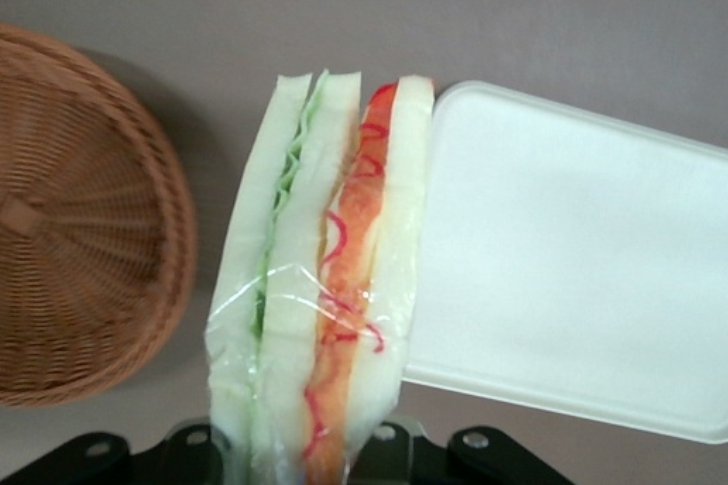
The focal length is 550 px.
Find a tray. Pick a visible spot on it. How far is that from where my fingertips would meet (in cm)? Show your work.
Where the fingertips would meet: at (333, 386), depth: about 16.3 cm
Tray: at (597, 260), depth: about 47.7 cm
Forward = object depth - fingertip depth = 47.7 - 16.3 = 31.4 cm
Right of the fingertips: about 20.8 cm
Down from the fingertips: about -1.0 cm
Total distance = sqrt(forward^2 + right^2 + down^2) = sqrt(31.4^2 + 20.8^2 + (-1.0)^2) = 37.7 cm
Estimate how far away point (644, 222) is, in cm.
47.1
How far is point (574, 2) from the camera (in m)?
0.43
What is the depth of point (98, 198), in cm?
43.6
